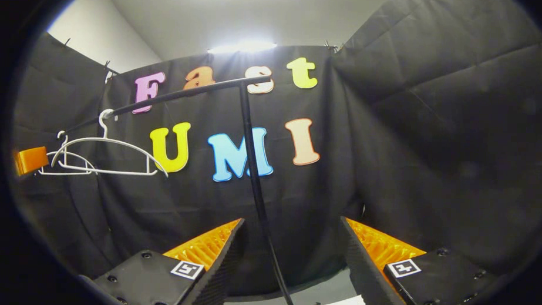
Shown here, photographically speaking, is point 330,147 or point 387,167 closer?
point 387,167

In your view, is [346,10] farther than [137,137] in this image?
Yes

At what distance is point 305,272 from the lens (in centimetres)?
118.3

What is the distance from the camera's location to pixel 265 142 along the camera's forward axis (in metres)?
1.170

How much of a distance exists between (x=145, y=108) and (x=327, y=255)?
185.4 centimetres

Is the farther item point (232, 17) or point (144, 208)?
point (232, 17)

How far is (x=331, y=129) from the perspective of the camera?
4.024ft

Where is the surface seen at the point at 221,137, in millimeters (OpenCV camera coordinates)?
(-311, -101, 1154)

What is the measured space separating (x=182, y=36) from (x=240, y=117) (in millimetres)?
2491

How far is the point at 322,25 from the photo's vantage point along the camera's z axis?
2.238 meters

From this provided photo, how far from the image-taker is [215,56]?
49.02 inches

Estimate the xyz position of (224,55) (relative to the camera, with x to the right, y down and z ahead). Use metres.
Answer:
(-0.388, -0.838, 1.252)

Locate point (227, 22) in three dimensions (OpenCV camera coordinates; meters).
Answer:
(-0.713, -2.124, 2.074)

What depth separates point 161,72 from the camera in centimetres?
117.5

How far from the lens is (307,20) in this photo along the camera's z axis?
213.2cm

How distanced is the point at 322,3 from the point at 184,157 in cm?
261.7

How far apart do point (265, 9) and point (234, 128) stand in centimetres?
210.9

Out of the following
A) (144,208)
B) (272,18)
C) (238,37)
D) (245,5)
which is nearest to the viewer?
(144,208)

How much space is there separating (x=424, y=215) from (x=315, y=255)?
916 mm

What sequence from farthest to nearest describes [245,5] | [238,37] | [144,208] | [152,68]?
[238,37]
[245,5]
[152,68]
[144,208]

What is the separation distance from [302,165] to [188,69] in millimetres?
1157

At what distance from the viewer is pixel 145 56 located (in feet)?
7.236

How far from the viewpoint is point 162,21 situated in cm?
168.6
